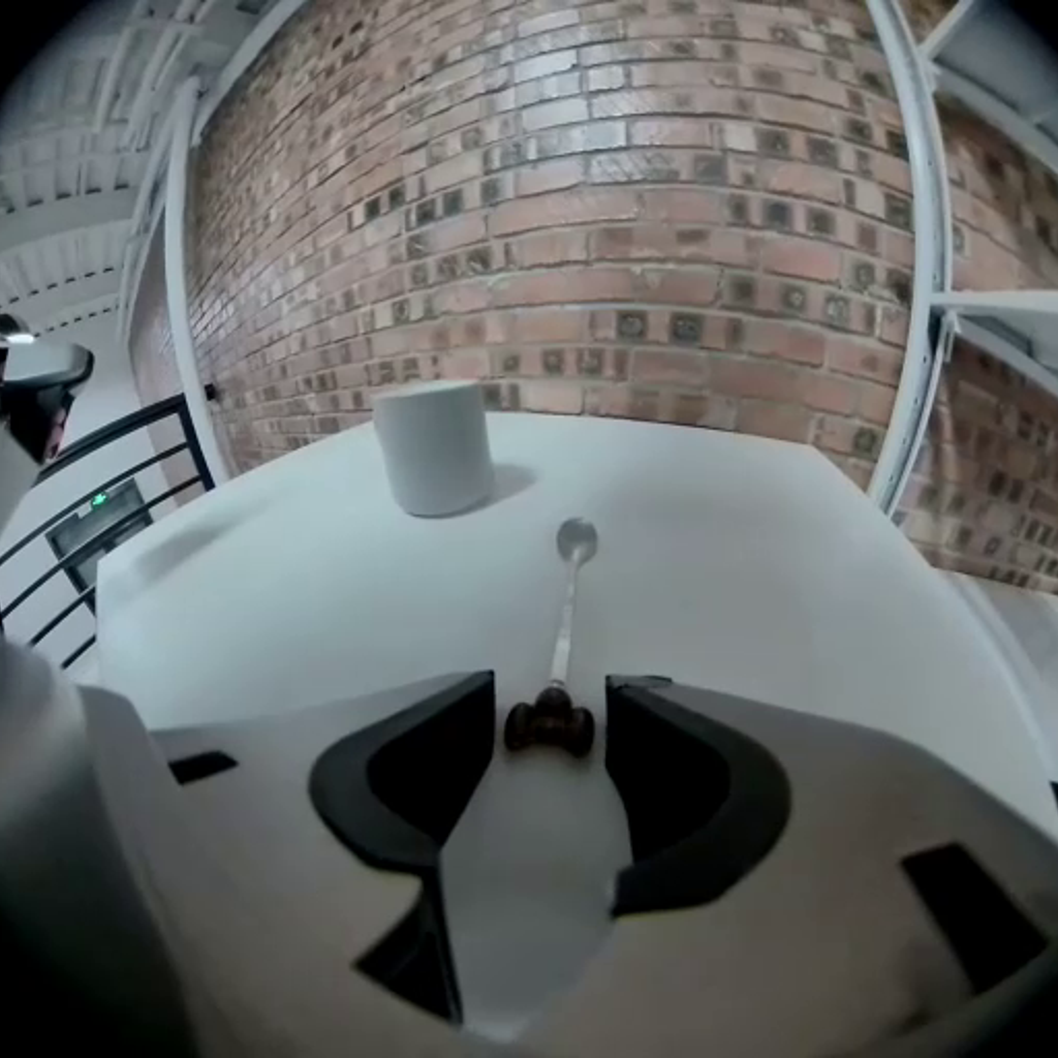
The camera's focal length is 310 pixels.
The cup at pixel column 430, row 428: how wide?
(A) 34 millimeters
(B) 51 millimeters
(C) 77 millimeters

C

distance from camera to the cup at pixel column 430, row 428?
(A) 376 millimeters
(B) 197 millimeters

B

depth from camera for the spoon at pixel column 581, row 546
(A) 202 millimeters
(B) 371 millimeters

A

